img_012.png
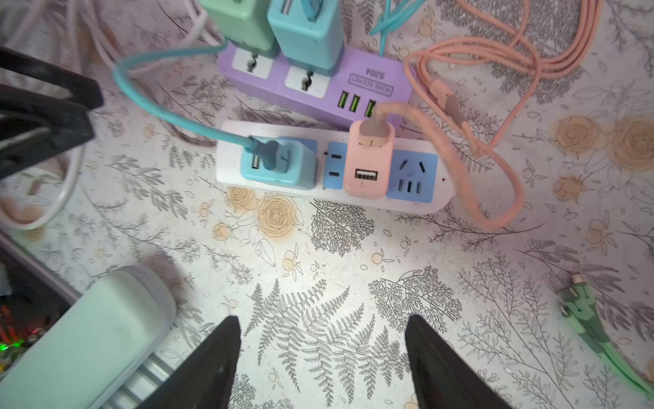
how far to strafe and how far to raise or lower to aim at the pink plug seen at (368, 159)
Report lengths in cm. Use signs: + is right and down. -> [2.7, -4.8]
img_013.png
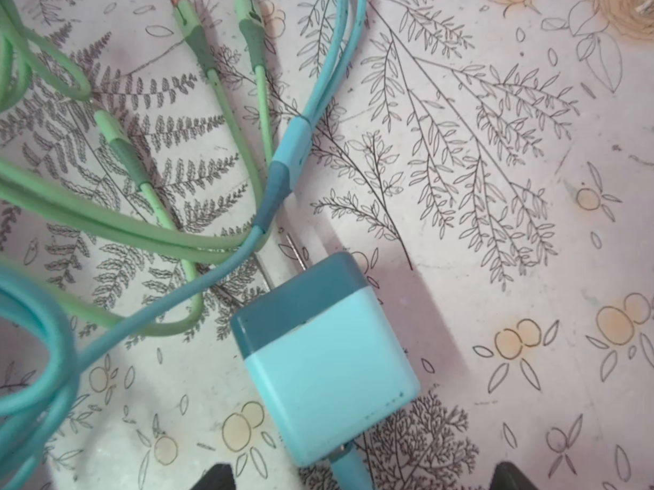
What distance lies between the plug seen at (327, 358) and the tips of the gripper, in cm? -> 3.2
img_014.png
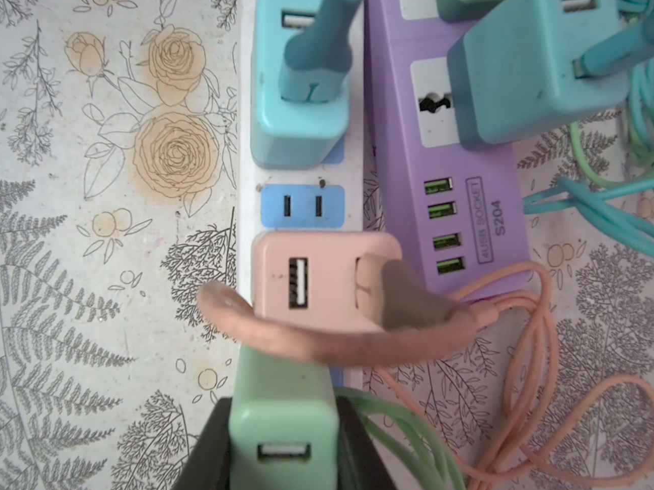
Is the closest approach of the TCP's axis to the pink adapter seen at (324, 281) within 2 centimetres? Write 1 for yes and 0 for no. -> 0
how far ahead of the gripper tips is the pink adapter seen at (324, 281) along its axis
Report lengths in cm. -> 1.6
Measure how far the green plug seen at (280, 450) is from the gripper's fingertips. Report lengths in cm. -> 1.7
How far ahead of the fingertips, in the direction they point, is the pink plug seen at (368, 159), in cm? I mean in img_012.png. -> 6.3
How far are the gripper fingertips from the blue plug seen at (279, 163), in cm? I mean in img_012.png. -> 7.8
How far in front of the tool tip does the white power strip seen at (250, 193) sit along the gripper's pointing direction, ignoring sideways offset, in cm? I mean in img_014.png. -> 6.2
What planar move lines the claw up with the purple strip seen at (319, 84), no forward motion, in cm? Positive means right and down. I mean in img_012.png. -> [-0.1, -8.2]
